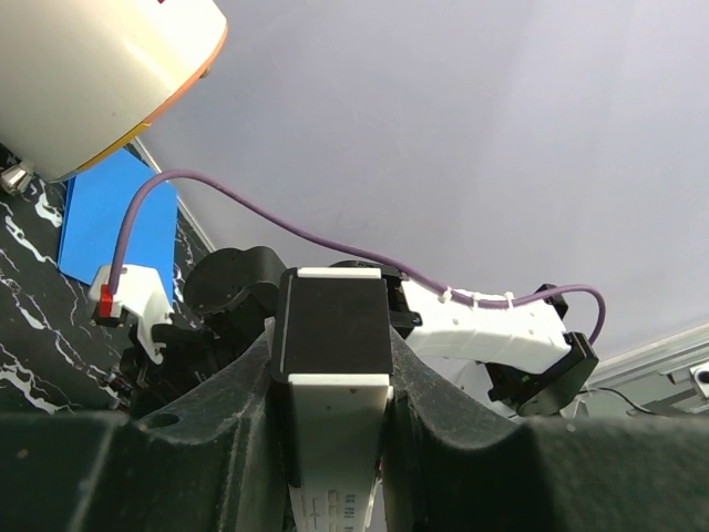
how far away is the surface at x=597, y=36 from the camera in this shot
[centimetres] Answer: 66.1 centimetres
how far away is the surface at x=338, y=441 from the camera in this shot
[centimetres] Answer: 10.1 centimetres
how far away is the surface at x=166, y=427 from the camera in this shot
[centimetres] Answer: 6.9 centimetres
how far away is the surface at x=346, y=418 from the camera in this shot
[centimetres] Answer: 9.4 centimetres
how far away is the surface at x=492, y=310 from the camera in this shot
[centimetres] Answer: 44.0 centimetres
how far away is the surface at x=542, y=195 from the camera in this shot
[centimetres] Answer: 76.5 centimetres
